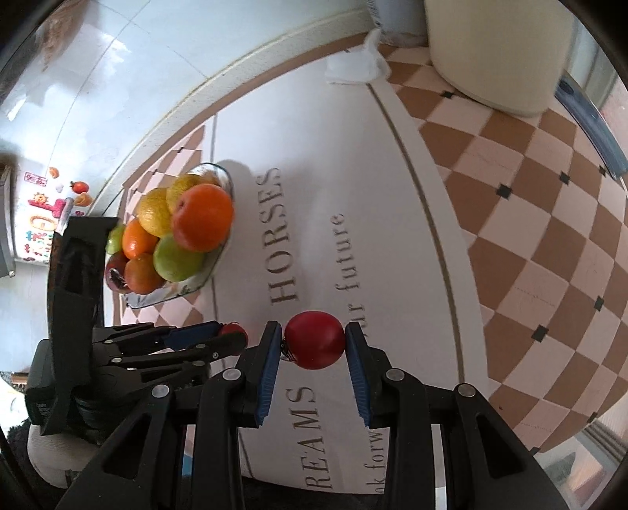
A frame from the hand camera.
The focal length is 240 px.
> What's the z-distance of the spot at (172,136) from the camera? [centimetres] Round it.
36 cm
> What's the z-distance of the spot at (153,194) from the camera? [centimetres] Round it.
24 cm
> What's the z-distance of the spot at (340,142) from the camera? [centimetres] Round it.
22 cm
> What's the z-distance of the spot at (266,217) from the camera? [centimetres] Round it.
24 cm
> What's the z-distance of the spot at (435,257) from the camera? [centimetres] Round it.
17 cm
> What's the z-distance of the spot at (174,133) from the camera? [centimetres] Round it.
36 cm
